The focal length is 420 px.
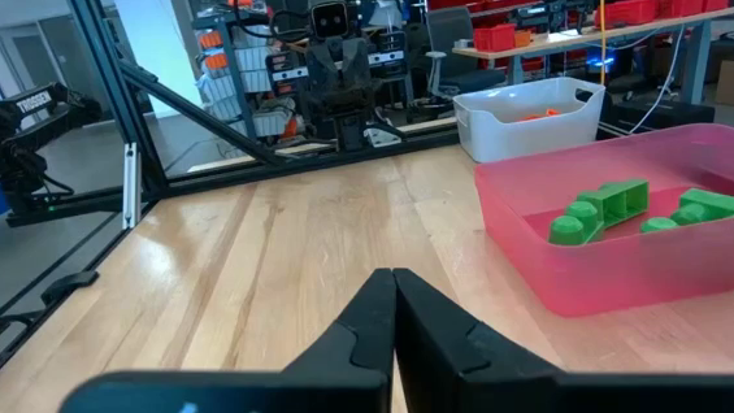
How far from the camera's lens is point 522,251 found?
338mm

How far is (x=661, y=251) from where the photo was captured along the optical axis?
11.10 inches

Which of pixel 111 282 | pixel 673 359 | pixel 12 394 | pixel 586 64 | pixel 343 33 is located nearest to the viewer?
pixel 673 359

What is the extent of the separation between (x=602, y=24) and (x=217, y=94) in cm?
213.1

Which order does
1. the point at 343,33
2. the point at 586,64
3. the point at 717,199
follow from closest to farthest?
the point at 717,199 → the point at 343,33 → the point at 586,64

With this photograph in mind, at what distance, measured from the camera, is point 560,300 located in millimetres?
304

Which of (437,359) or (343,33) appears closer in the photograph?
(437,359)

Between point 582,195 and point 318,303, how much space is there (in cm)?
25.9

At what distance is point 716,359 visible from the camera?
0.26m

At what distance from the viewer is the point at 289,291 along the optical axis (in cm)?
39.6

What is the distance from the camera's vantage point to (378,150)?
27.91 inches

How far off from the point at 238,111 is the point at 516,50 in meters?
1.62

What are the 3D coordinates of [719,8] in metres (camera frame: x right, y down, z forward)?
(1.730, -0.975, 2.157)

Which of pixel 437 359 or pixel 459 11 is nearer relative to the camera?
pixel 437 359

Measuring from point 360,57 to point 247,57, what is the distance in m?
2.19

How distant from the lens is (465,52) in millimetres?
2508

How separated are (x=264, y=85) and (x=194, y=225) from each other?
7.058 ft

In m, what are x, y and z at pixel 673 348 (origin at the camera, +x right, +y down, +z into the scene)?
(0.192, 0.089, 0.270)

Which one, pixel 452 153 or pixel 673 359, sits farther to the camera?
pixel 452 153

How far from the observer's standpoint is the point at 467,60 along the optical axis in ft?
10.80

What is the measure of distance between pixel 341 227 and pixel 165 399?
1.537 ft

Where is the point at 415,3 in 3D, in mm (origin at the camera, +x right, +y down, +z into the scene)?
(402, -1721, 3609)

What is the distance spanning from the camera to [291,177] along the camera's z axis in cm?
70.2
